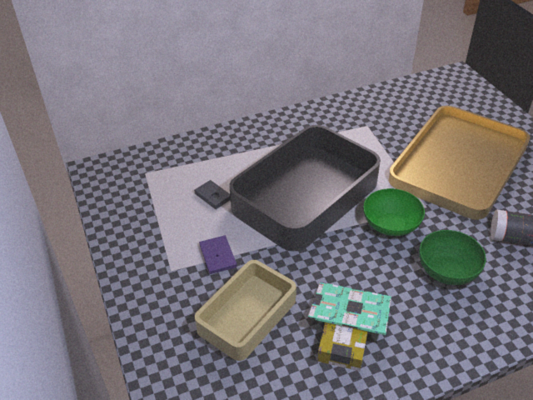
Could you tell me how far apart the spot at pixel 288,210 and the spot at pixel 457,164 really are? approx. 37.3 cm
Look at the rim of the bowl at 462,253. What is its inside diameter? approx. 10.6 cm
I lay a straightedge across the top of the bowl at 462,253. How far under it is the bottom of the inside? approx. 4.0 cm
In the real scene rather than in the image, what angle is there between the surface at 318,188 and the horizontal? approx. 0°
